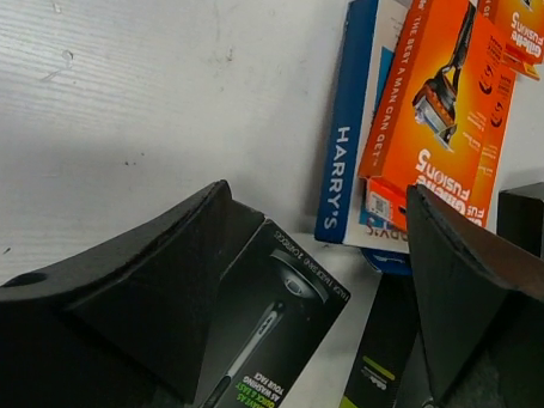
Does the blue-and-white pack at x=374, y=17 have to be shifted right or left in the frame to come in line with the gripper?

left

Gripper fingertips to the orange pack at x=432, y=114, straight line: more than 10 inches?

nope

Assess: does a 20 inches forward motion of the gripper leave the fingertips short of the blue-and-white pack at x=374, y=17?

nope

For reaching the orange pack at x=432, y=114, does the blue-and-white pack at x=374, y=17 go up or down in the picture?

down

